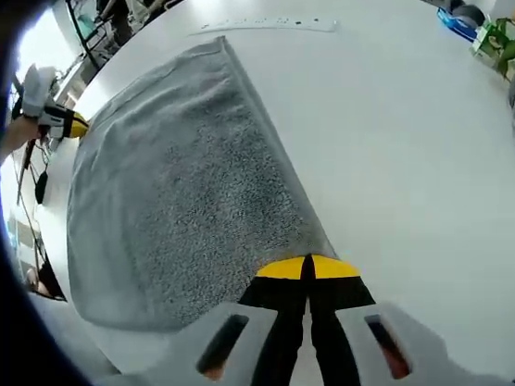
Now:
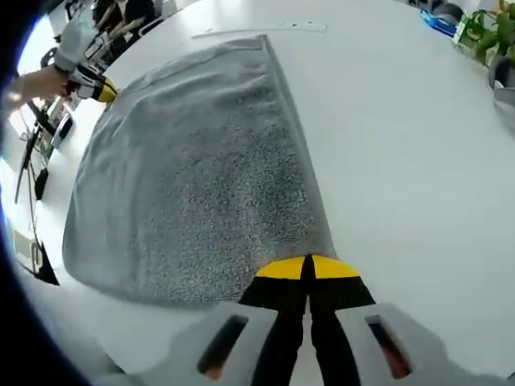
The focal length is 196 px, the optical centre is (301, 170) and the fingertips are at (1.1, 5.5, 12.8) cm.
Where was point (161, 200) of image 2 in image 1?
[150, 227]
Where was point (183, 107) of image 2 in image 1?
[152, 128]
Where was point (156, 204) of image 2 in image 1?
[146, 232]
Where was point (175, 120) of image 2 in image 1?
[147, 143]
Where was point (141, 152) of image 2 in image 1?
[121, 182]
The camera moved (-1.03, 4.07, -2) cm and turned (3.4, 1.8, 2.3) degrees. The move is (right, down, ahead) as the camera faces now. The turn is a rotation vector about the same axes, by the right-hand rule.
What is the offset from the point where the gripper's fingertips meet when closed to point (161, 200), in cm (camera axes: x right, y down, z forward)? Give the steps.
Same point in image 1: (150, 227)
Lens distortion: too large to triangulate
Depth by eye ≈ 14.0 cm
Right of the camera ≈ -12.5 cm
Down from the camera ≈ 2.7 cm
Offset = (right, down, depth) - fingertips = (-12.5, 2.7, 14.0) - (1.1, 5.5, 12.8) = (-13.6, -2.8, 1.2) cm
Is that point where the fingertips would close? no
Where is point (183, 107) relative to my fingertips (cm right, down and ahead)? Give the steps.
Same point in image 1: (152, 128)
Lens distortion: too large to triangulate
Depth by eye ≈ 19.0 cm
Right of the camera ≈ -13.8 cm
Down from the camera ≈ -7.3 cm
Offset = (right, down, depth) - fingertips = (-13.8, -7.3, 19.0) - (1.1, 5.5, 12.8) = (-14.9, -12.8, 6.2) cm
Is that point where the fingertips would close? no
